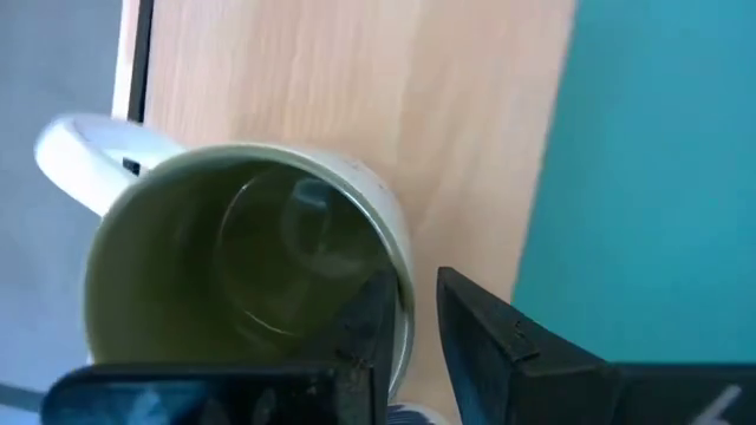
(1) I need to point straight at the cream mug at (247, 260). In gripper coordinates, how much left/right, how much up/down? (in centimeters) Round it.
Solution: It's 7 centimeters left and 2 centimeters down in the gripper's frame.
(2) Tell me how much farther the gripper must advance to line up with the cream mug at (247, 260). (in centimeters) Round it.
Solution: Estimated 6 centimeters.
